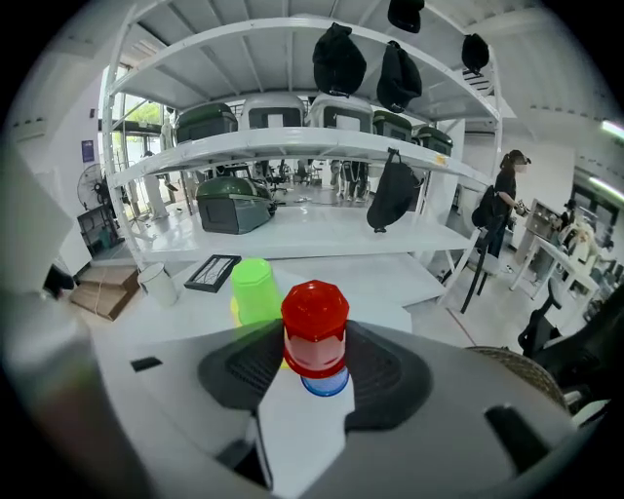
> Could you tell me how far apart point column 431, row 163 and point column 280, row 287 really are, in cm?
70.1
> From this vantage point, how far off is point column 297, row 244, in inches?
22.1
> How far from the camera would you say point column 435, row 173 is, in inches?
38.8
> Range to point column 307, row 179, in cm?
462.6
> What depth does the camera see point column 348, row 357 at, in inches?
3.9
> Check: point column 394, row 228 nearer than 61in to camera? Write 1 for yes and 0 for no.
1
